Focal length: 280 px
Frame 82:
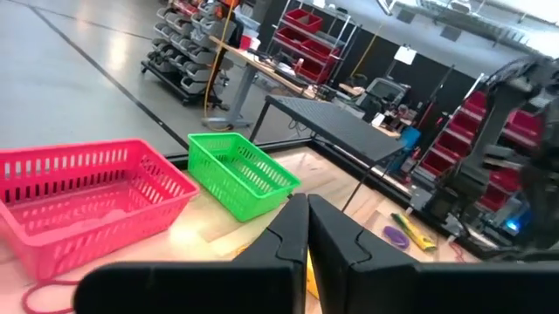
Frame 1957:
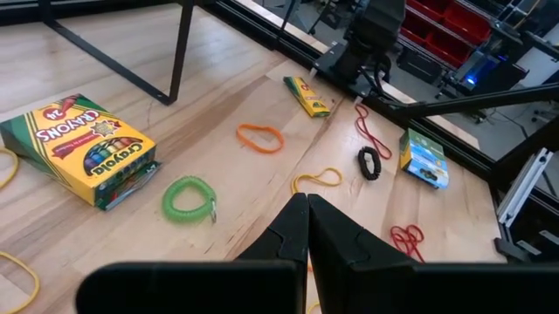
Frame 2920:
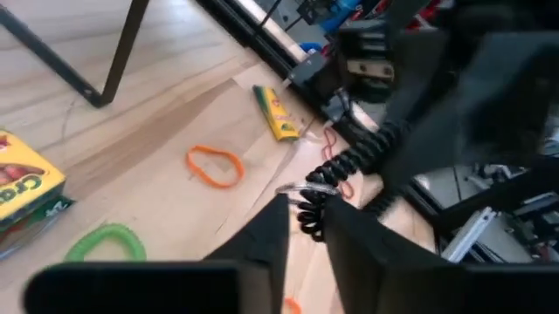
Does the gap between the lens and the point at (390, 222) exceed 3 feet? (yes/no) no
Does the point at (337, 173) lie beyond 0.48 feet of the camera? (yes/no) no
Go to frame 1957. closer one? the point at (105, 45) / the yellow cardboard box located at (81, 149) the yellow cardboard box located at (81, 149)
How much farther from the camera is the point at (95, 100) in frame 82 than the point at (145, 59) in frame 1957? 6.0 feet
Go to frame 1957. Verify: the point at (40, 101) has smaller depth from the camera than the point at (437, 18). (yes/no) yes
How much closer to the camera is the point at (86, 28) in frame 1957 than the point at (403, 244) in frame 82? 0.4 feet
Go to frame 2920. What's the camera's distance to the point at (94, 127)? 0.8 feet
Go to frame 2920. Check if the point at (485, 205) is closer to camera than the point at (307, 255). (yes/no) no
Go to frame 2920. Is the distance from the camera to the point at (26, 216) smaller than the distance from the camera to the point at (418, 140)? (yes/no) no
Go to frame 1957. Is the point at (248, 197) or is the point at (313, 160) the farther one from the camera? the point at (313, 160)
